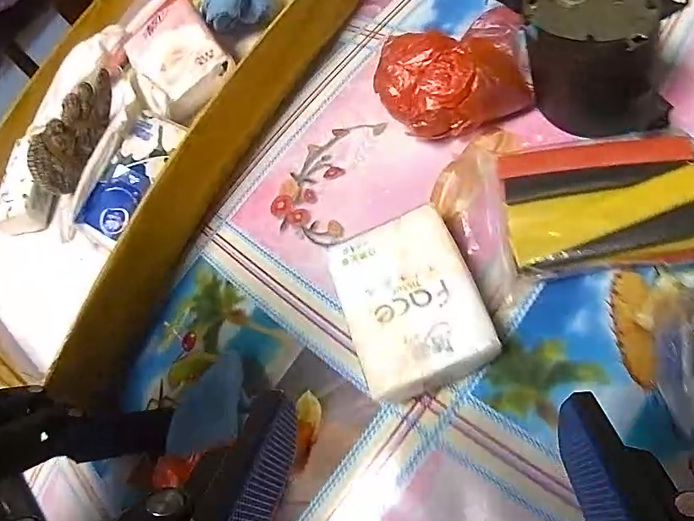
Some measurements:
Of the black metal motor and the crumpled red plastic bag, the one sitting further away is the crumpled red plastic bag.
The breadth of the crumpled red plastic bag is about 66 mm.
The black metal motor at column 591, row 59 and the crumpled red plastic bag at column 443, row 80 sit about 67 mm from each other.
